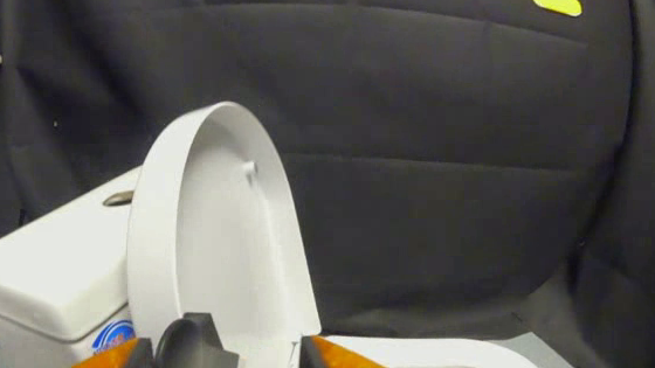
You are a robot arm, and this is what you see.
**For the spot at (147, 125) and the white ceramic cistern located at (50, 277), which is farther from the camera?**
Looks like the spot at (147, 125).

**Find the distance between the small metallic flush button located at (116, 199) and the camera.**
It's 0.294 m away.

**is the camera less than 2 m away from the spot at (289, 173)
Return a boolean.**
true

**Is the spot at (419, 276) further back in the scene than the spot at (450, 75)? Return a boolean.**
true

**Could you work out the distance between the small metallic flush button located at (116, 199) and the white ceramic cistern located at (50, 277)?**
They're about 0.145 m apart.

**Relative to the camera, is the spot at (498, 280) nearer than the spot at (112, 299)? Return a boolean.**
false

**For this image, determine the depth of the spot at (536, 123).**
Approximately 0.746 m.

